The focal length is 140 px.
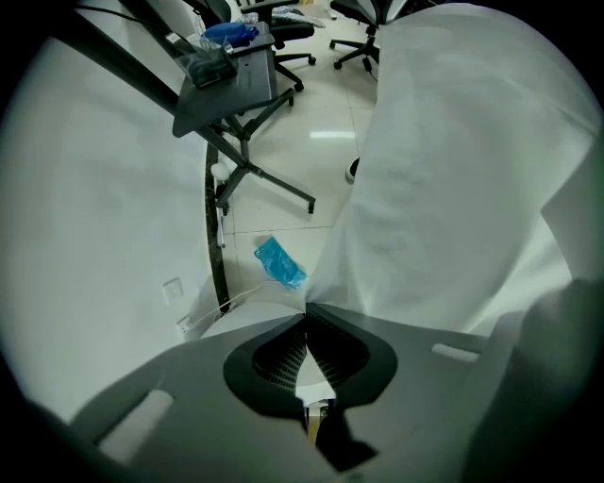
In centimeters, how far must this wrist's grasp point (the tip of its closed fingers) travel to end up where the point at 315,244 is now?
71.5

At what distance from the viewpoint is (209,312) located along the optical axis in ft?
2.133

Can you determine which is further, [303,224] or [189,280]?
[303,224]

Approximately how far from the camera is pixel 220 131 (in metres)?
0.665

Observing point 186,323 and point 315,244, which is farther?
point 315,244

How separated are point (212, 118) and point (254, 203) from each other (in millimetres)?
616

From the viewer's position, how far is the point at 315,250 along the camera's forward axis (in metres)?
0.826

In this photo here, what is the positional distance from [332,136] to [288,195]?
1.517 ft

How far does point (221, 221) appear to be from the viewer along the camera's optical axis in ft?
2.591

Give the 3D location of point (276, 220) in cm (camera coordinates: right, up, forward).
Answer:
(-15.9, 9.7, 81.2)

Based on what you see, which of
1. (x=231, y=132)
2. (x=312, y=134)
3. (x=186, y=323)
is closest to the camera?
(x=186, y=323)

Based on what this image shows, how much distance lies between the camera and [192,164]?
1.886 feet

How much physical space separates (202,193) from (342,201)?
791mm

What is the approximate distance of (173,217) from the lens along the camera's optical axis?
0.490m

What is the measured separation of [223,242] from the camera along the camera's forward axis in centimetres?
82.4

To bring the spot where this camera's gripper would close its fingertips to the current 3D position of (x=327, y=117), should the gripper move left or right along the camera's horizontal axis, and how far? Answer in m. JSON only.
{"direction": "right", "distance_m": 0.141}

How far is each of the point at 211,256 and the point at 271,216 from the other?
424 mm

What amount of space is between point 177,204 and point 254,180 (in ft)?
1.421

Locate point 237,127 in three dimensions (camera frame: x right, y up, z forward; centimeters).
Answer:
(-34.3, 55.9, 58.4)

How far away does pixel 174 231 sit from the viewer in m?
0.497

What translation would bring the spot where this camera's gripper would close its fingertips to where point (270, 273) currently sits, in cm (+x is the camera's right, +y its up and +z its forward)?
(-19.7, -14.8, 65.6)

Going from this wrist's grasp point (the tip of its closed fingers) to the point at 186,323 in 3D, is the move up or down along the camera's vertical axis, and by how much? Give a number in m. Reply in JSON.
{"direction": "down", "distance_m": 0.342}

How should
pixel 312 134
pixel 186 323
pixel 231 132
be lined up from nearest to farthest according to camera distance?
pixel 186 323
pixel 231 132
pixel 312 134

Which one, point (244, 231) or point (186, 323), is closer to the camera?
point (186, 323)

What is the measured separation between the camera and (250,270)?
0.843 metres

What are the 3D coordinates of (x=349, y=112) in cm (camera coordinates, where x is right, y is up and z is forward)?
(29.6, 81.6, 73.6)

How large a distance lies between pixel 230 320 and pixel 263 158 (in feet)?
3.022
